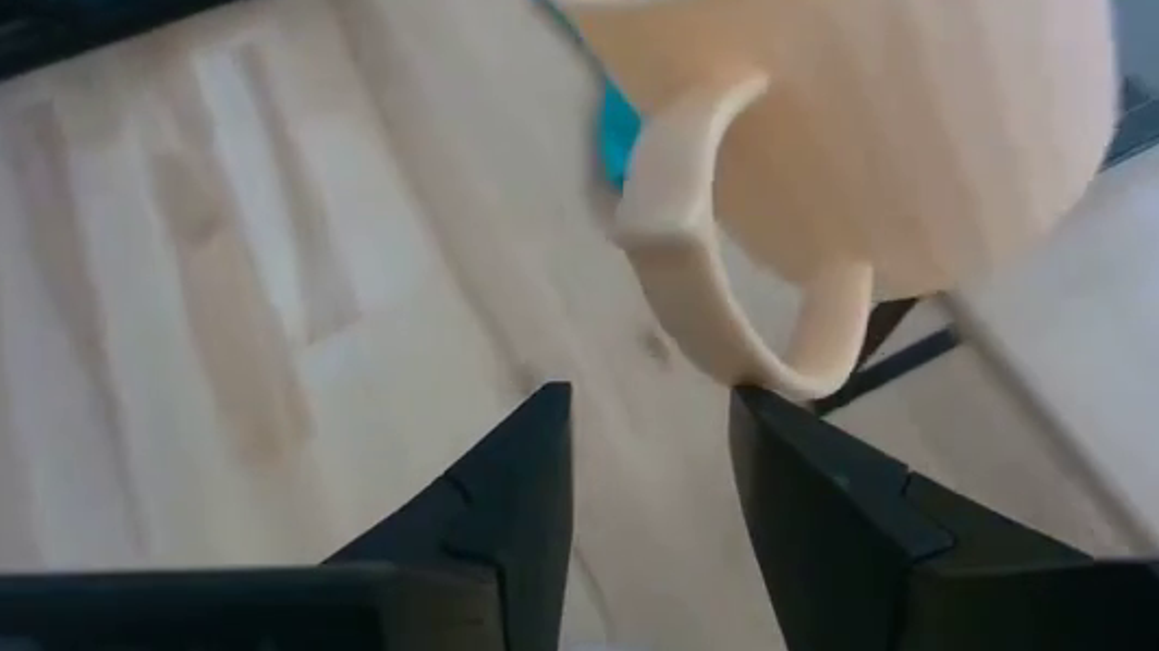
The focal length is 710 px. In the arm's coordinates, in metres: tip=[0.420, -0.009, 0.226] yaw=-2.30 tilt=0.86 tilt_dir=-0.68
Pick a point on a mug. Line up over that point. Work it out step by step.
Mug: pixel (855, 46)
Spot straight below the gripper: (652, 589)
Gap right in the image: about 0.025 m
Gap up in the image: about 0.038 m
Image right, in the arm's axes = (cos(yaw), sin(yaw)) = (cos(-2.30), sin(-2.30)) = (-0.666, -0.746)
Image up, in the arm's axes = (-sin(yaw), cos(yaw)) = (0.746, -0.666)
Move = gap right * image right + gap up * image up = 0.025 * (-0.666, -0.746) + 0.038 * (0.746, -0.666) = (0.012, -0.044) m
New position = tip + move = (0.420, -0.009) + (0.012, -0.044) = (0.432, -0.053) m
Distance to move = sqrt(0.012^2 + (-0.044)^2) = 0.046 m
Lined up before moving (within 0.02 m)? 0.046 >= 0.02, so no
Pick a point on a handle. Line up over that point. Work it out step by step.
Handle: pixel (665, 225)
Spot straight below the gripper: (652, 589)
Gap right in the image: about -0.001 m
Gap up in the image: about 0.014 m
Image right, in the arm's axes = (cos(yaw), sin(yaw)) = (cos(-2.30), sin(-2.30)) = (-0.666, -0.746)
Image up, in the arm's axes = (-sin(yaw), cos(yaw)) = (0.746, -0.666)
Move = gap right * image right + gap up * image up = -0.001 * (-0.666, -0.746) + 0.014 * (0.746, -0.666) = (0.011, -0.009) m
New position = tip + move = (0.420, -0.009) + (0.011, -0.009) = (0.431, -0.018) m
Distance to move = sqrt(0.011^2 + (-0.009)^2) = 0.014 m
Lined up before moving (within 0.02 m)? 0.014 < 0.02, so yes
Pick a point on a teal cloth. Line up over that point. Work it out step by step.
Teal cloth: pixel (613, 140)
Spot straight below the gripper: (652, 589)
Gap right in the image: about -0.016 m
Gap up in the image: about 0.243 m
Image right, in the arm's axes = (cos(yaw), sin(yaw)) = (cos(-2.30), sin(-2.30)) = (-0.666, -0.746)
Image up, in the arm's axes = (-sin(yaw), cos(yaw)) = (0.746, -0.666)
Move = gap right * image right + gap up * image up = -0.016 * (-0.666, -0.746) + 0.243 * (0.746, -0.666) = (0.192, -0.150) m
New position = tip + move = (0.420, -0.009) + (0.192, -0.150) = (0.612, -0.159) m
Distance to move = sqrt(0.192^2 + (-0.150)^2) = 0.244 m
Lined up before moving (within 0.02 m)? 0.244 >= 0.02, so no
